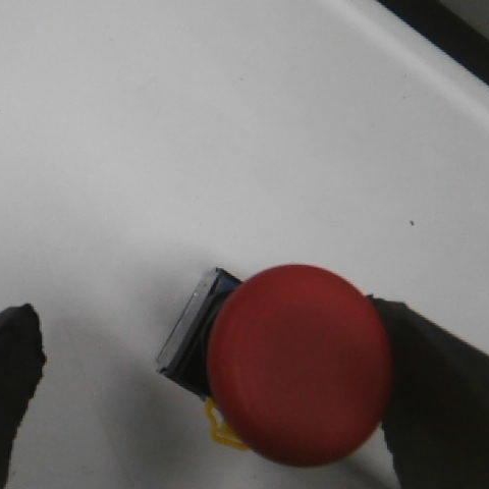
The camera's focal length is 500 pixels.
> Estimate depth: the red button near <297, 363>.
Approximately 9.9 centimetres.
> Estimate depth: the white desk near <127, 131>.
Approximately 17.9 centimetres.
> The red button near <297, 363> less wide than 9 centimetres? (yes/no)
Yes.
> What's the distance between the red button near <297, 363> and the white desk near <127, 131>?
Approximately 10.9 centimetres.
